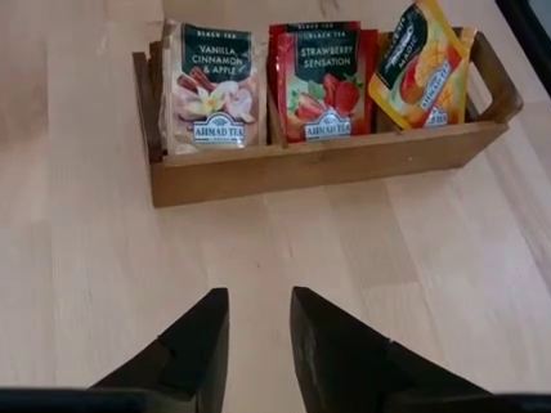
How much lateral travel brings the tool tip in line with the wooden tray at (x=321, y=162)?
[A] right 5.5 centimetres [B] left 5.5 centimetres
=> [A] right 5.5 centimetres
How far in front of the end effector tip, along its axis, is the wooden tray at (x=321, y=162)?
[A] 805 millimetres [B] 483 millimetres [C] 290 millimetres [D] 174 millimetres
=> [D] 174 millimetres
